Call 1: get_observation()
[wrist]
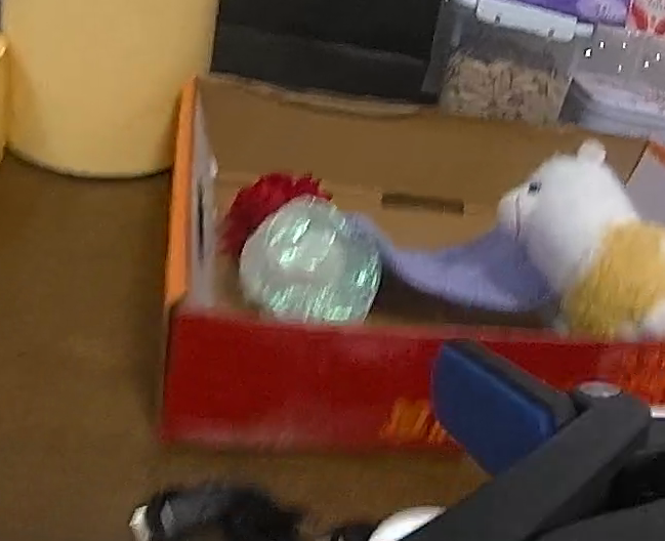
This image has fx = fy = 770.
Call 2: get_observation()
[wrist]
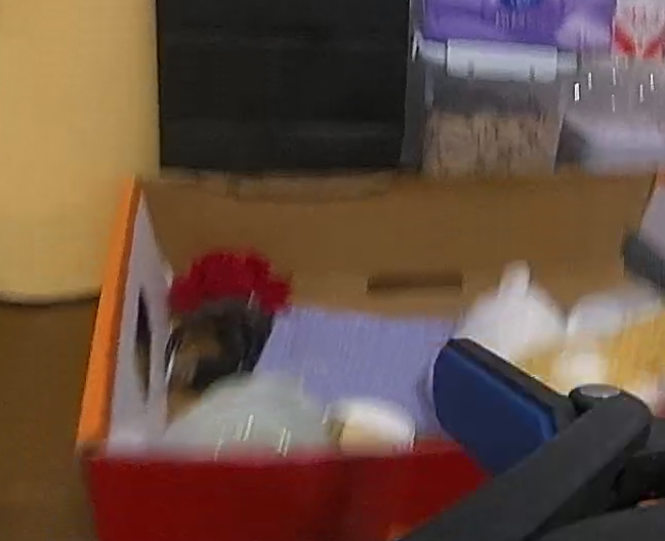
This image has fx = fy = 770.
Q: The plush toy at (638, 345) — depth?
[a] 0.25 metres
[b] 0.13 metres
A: a
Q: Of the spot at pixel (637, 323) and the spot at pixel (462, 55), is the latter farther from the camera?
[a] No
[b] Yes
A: b
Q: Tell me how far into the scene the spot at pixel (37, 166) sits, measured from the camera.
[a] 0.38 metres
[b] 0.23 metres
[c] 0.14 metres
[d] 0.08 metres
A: a
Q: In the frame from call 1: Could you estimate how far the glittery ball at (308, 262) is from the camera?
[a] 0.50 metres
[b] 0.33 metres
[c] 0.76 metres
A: b
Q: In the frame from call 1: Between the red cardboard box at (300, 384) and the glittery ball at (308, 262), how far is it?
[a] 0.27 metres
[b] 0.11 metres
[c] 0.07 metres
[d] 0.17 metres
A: c
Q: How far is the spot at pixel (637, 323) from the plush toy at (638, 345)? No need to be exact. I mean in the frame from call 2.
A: 0.01 metres
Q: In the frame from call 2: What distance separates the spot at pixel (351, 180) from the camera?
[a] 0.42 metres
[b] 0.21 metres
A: a
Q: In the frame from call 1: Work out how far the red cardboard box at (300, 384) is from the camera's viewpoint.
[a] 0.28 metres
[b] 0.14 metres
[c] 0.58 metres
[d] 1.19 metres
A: a
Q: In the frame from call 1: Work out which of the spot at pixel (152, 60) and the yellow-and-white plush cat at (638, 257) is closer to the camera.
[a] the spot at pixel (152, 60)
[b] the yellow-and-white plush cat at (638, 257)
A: b
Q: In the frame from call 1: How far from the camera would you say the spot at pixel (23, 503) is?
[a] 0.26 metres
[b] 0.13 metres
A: a
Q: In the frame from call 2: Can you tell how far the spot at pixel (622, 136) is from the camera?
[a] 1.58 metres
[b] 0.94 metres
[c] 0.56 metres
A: c
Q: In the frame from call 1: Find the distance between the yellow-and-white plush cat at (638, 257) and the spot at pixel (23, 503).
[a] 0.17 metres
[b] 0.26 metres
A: b
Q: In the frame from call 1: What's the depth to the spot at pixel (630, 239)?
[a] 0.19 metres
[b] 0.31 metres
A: b
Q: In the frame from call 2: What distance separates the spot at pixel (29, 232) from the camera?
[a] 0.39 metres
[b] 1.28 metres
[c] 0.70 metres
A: a
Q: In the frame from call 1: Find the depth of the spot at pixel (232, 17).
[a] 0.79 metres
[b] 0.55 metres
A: b
